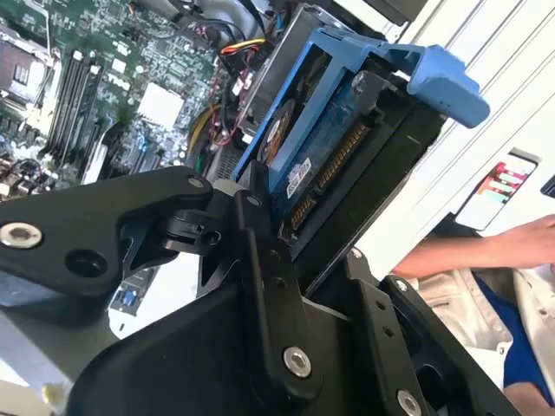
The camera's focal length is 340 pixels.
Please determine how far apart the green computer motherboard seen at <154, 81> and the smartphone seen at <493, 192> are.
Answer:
My estimate is 60.1 centimeters.
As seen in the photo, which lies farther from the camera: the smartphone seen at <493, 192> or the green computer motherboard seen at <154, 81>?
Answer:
The smartphone, I'd say.
